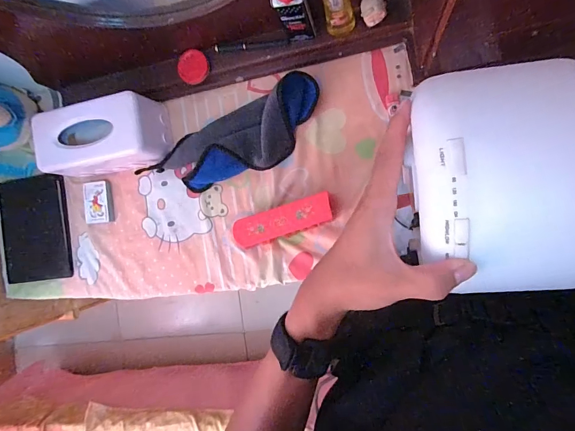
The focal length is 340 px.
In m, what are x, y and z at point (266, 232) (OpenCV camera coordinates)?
(-0.034, 0.028, 0.584)

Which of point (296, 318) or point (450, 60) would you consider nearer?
point (296, 318)

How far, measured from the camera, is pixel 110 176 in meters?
0.74

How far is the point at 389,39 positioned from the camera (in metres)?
0.60

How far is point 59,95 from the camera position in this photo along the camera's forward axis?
2.513 ft

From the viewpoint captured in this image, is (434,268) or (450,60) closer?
(434,268)

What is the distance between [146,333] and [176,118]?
4.400ft

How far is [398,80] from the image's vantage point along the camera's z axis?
0.61 m

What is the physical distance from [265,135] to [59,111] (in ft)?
1.24

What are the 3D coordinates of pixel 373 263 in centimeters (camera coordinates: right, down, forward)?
(6.0, 3.3, 23.8)

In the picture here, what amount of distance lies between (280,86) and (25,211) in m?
0.66

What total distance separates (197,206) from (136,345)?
1.29 m

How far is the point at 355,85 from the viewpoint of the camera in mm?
621

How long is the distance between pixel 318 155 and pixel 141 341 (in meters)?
1.49

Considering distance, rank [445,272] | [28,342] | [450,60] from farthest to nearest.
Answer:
[28,342]
[450,60]
[445,272]

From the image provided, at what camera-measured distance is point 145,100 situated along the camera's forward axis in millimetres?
649

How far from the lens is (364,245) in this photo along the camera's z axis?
0.24 m

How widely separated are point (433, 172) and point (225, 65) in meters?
0.56

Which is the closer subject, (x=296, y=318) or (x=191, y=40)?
(x=296, y=318)

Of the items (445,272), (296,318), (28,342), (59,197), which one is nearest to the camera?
(445,272)

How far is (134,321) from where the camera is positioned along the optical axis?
167.9 centimetres

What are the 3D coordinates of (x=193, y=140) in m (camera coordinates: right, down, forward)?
(-0.182, -0.146, 0.668)

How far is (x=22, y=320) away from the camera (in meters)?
0.86
